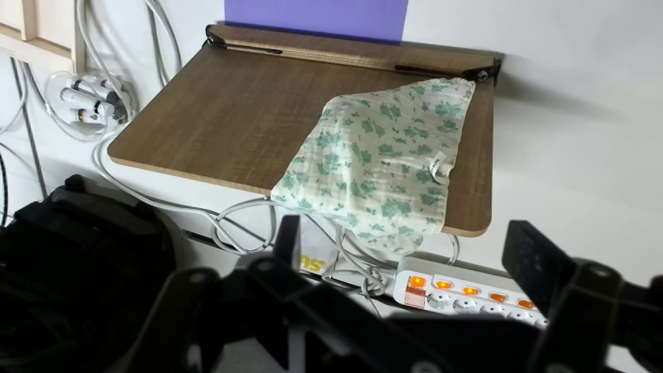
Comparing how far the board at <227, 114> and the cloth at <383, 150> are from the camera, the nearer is the cloth.
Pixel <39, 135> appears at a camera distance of 745 mm.
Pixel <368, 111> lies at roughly 397 mm from the camera.
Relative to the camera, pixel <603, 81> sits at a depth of 469 mm.
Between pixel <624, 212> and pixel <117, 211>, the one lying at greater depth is pixel <117, 211>.
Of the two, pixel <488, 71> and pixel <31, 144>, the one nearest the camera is pixel <488, 71>.
